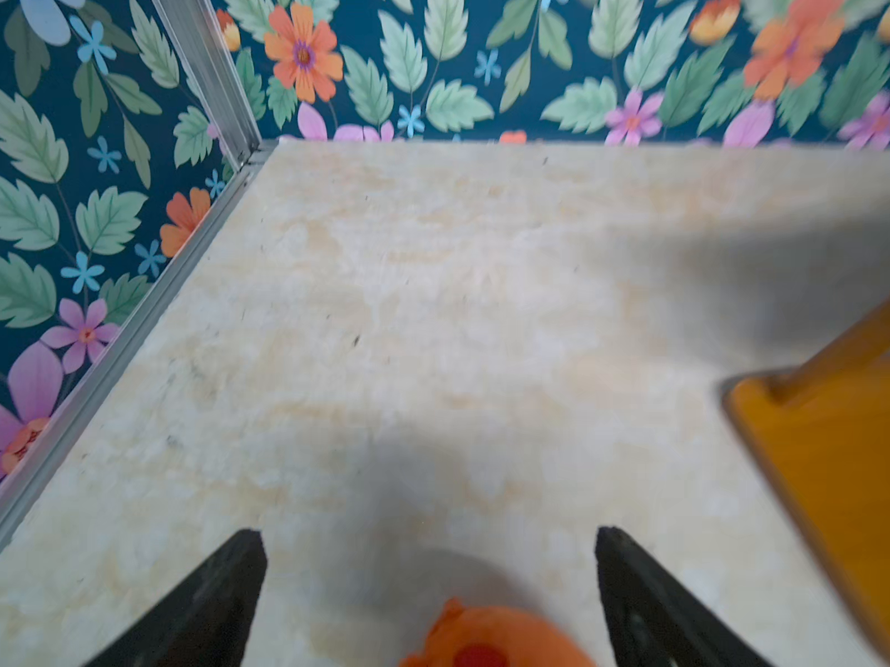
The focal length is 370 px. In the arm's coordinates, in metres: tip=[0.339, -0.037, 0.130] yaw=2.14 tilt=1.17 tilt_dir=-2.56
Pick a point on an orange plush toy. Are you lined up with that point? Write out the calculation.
Orange plush toy: pixel (495, 635)
Going straight down, the gripper lands at: (440, 605)
Error right in the image: about 0.022 m
Error up in the image: about -0.013 m
Image right, in the arm's axes = (cos(yaw), sin(yaw)) = (cos(2.14), sin(2.14)) = (-0.539, 0.842)
Image up, in the arm's axes = (-sin(yaw), cos(yaw)) = (-0.842, -0.539)
Move = error right * image right + error up * image up = 0.022 * (-0.539, 0.842) + (-0.013) * (-0.842, -0.539) = (-0.001, 0.026) m
Target = tip + move = (0.339, -0.037) + (-0.001, 0.026) = (0.338, -0.011) m
Distance to move = sqrt((-0.001)^2 + 0.026^2) = 0.026 m
Lined up (within 0.02 m)? 0.026 >= 0.02, so no
